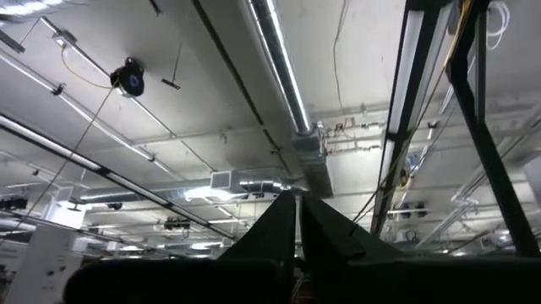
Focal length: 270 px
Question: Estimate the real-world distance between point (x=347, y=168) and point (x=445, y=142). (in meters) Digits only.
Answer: 1.025

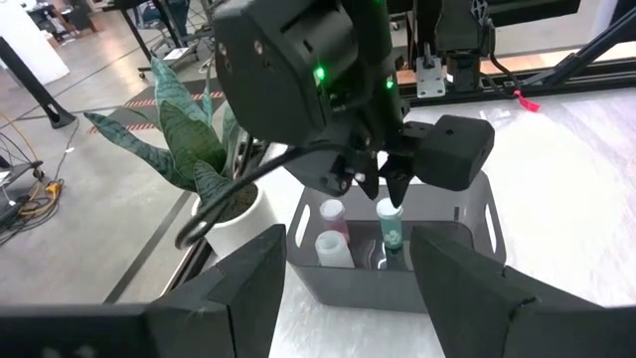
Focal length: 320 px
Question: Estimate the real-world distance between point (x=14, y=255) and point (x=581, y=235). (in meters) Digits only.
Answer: 2.773

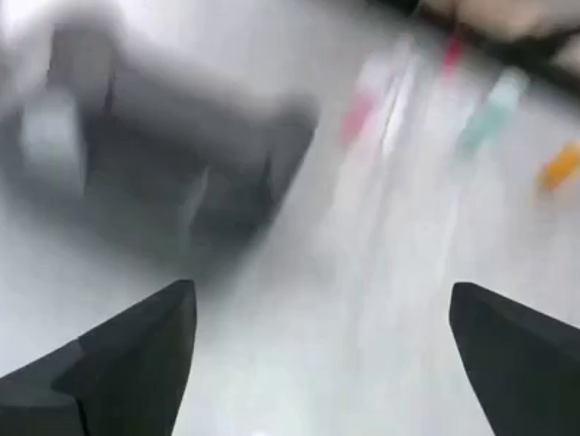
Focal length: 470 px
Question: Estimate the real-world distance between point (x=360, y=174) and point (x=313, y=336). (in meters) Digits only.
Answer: 0.161

